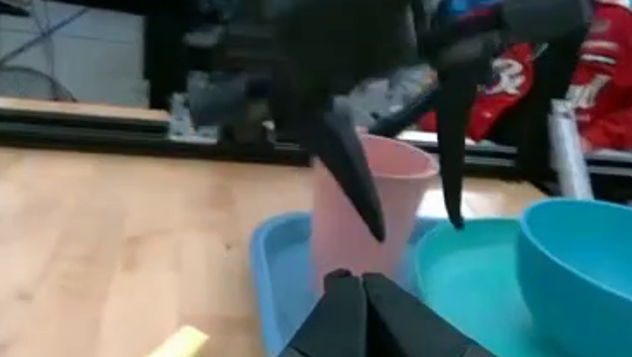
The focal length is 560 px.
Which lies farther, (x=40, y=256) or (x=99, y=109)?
(x=99, y=109)

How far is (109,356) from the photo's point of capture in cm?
32.4

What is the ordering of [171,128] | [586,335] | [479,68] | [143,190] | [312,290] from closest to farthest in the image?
1. [479,68]
2. [586,335]
3. [312,290]
4. [143,190]
5. [171,128]

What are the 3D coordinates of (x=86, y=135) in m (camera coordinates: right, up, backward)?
(-0.260, 0.049, -0.628)

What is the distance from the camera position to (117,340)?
0.338 m

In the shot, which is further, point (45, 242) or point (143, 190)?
point (143, 190)

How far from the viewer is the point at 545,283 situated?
0.342 meters

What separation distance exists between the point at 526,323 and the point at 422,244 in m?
0.092

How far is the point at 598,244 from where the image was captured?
420 millimetres

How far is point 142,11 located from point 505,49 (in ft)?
3.114

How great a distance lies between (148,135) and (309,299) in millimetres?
342

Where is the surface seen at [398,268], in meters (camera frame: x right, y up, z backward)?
(0.060, -0.066, -0.408)

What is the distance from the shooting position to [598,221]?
1.378 feet

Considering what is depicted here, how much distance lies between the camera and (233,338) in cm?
35.6

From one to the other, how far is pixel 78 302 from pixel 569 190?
555mm

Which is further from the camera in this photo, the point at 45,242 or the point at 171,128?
the point at 171,128

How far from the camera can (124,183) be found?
22.27 inches

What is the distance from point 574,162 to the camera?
2.212 feet

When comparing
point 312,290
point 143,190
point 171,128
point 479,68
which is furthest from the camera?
point 171,128

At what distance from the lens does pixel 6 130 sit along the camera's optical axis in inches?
23.95

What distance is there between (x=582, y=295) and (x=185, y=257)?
0.939 ft

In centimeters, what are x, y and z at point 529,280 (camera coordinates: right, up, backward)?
(13.7, -6.5, -35.8)

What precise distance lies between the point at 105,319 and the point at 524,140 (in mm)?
585
